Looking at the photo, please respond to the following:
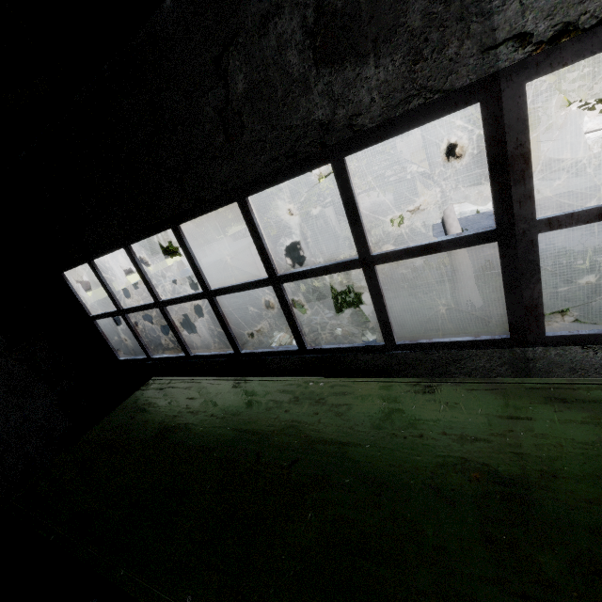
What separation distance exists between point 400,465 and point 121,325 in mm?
12626

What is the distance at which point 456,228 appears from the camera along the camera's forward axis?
8.17 meters

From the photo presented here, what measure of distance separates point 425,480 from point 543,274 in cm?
1012

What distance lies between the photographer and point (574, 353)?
293 centimetres

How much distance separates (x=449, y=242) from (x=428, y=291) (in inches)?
323

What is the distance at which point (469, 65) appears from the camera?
2.29 metres

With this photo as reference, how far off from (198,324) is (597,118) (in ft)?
81.8

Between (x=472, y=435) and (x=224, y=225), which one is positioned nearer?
(x=472, y=435)

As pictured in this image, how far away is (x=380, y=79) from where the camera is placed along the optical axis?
8.37 ft

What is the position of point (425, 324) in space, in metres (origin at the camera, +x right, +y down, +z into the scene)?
(3.56, 0.66, 8.59)

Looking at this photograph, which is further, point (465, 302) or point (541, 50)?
point (465, 302)

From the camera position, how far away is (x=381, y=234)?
20203 mm

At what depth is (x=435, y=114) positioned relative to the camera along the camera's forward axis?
2.54 metres

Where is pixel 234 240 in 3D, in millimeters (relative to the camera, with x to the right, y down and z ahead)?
(-4034, -3691, 18312)

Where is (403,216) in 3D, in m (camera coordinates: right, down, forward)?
(7.32, -6.04, 21.58)

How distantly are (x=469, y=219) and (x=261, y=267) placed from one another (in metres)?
12.0

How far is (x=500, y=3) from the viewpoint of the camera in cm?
208

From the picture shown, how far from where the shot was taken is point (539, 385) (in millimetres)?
2182

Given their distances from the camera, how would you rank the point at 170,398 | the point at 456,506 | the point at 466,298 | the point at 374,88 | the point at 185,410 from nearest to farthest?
the point at 456,506, the point at 374,88, the point at 185,410, the point at 170,398, the point at 466,298

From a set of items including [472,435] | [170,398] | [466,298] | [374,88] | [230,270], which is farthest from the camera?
[230,270]

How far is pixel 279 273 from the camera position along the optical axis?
410 cm

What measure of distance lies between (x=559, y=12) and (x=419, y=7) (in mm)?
905

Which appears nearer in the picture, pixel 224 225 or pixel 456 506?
pixel 456 506
